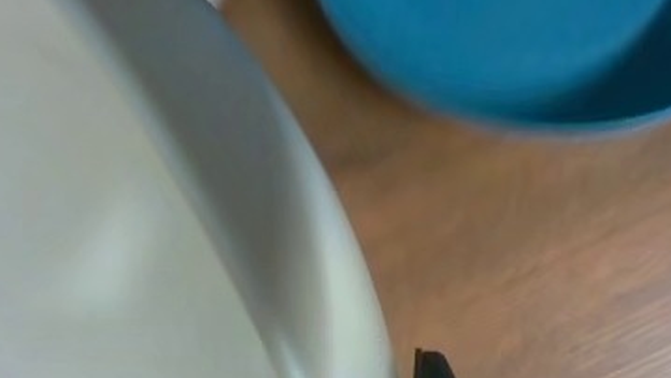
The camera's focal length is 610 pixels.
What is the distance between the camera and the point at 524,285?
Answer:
9.9 inches
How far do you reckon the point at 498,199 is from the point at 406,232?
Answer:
1.7 inches
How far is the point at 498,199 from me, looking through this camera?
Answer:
10.2 inches
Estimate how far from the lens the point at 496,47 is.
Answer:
10.5 inches
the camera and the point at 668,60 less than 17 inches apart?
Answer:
Yes
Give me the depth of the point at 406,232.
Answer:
10.4 inches
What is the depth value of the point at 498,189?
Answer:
10.2 inches
